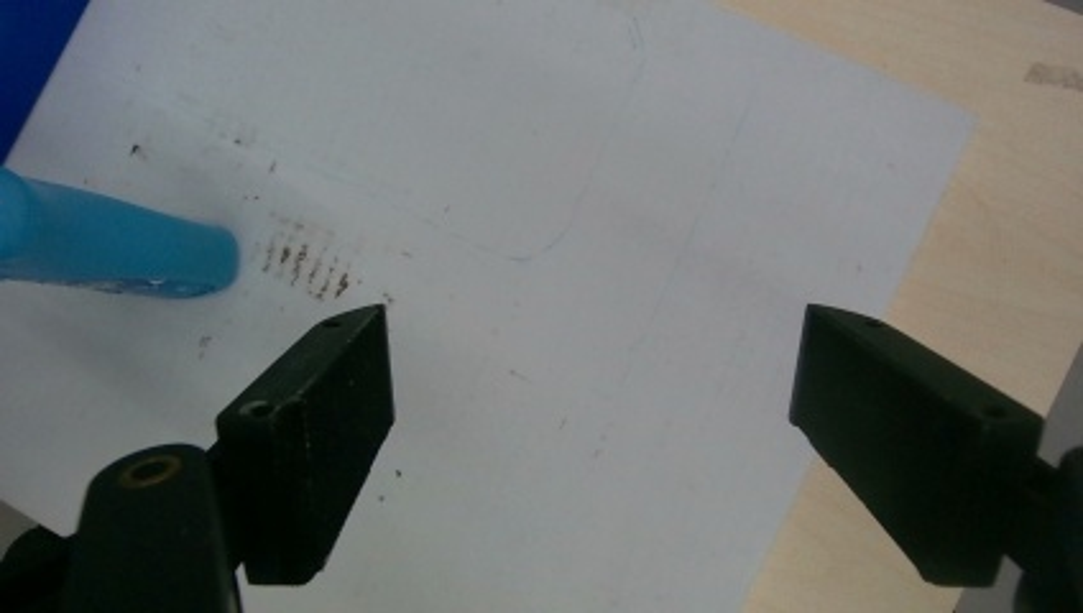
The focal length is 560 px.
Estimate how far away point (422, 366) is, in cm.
35.3
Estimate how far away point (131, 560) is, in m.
0.050
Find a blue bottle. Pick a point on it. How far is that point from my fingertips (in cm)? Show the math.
Where the fingertips would meet: pixel (584, 348), depth ~ 11.2 cm
Blue bottle: pixel (85, 238), depth ~ 25.5 cm
Ahead = object depth - fingertip depth = 25.5 - 11.2 = 14.3 cm
Right of the fingertips ~ -21.9 cm
Down from the fingertips ~ -4.0 cm
Straight-line distance = sqrt(ahead**2 + right**2 + down**2) = sqrt(14.3**2 + (-21.9)**2 + (-4.0)**2) = 26.5 cm
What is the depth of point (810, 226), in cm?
33.7
